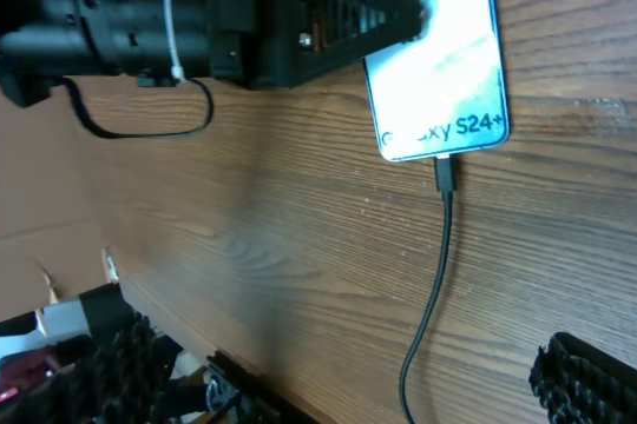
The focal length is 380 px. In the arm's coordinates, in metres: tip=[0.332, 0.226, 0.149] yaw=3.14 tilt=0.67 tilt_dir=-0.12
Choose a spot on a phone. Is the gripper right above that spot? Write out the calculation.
Phone: at (437, 84)
Spot straight below the gripper: (538, 196)
Error right in the image ≈ -0.061 m
Error up in the image ≈ 0.057 m
Image right, in the arm's axes = (cos(yaw), sin(yaw)) = (cos(3.14), sin(3.14)) = (-1.000, 0.002)
Image up, in the arm's axes = (-sin(yaw), cos(yaw)) = (-0.002, -1.000)
Move = error right × image right + error up × image up = -0.061 × (-1.000, 0.002) + 0.057 × (-0.002, -1.000) = (0.061, -0.057) m
Target = tip + move = (0.332, 0.226) + (0.061, -0.057) = (0.393, 0.169) m
Distance to move = √(0.061² + (-0.057)²) = 0.083 m
Lined up (within 0.02 m)? 0.083 ≥ 0.02, so no
